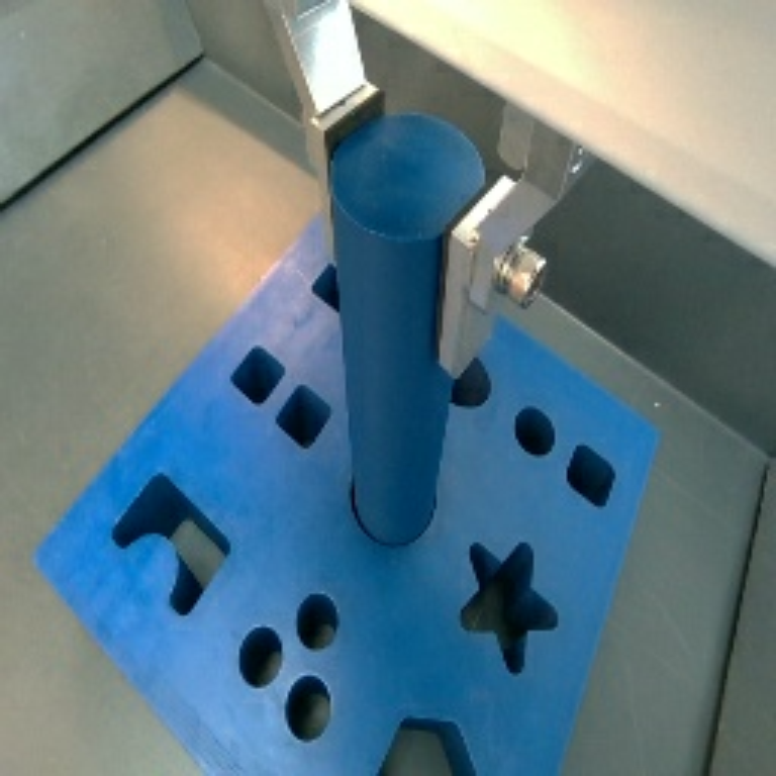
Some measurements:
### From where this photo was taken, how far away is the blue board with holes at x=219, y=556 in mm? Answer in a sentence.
The photo places the blue board with holes at x=219, y=556 at a depth of 260 millimetres.

